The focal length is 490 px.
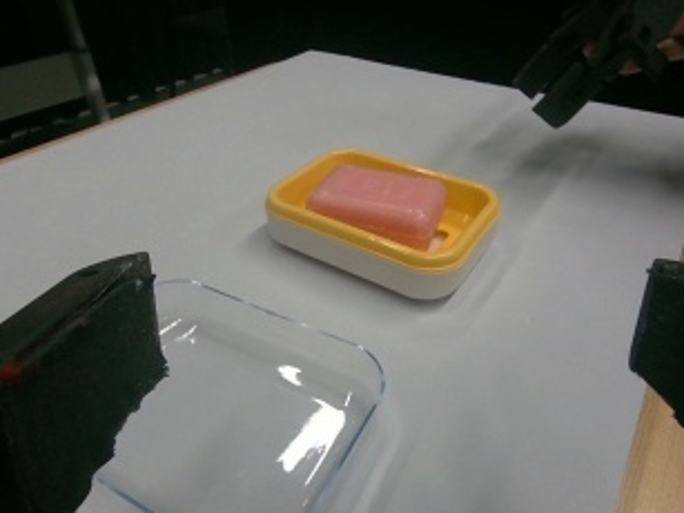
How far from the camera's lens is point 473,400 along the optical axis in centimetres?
22.2

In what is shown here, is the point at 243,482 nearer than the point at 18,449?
No

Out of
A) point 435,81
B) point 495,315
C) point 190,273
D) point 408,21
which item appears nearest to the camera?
point 495,315

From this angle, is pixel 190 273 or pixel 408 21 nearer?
pixel 190 273

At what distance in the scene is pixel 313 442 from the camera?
207 millimetres

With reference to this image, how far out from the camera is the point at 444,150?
1.425ft

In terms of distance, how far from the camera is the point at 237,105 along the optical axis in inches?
21.12

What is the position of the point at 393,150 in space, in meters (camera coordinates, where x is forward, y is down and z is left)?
(0.436, -0.096, -0.047)

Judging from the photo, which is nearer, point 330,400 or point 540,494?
point 540,494

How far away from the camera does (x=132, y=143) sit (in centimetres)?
45.7

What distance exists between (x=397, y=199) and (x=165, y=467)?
18.1 centimetres

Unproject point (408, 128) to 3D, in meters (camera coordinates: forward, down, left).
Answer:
(0.476, -0.126, -0.066)

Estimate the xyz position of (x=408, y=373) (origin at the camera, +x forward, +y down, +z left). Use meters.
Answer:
(0.235, 0.057, -0.033)

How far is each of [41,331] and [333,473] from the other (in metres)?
0.157

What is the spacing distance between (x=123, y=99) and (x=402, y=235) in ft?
7.721

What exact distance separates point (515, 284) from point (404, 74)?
41.6cm

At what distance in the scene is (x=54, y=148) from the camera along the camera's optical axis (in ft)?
1.483

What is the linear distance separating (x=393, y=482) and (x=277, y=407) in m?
0.062

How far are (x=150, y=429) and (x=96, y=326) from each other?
0.542ft

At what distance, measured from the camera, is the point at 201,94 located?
22.23 inches

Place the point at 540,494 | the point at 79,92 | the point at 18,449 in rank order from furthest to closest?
the point at 79,92 → the point at 540,494 → the point at 18,449

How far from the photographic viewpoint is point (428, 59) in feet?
3.005

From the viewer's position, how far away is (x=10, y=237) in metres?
0.336
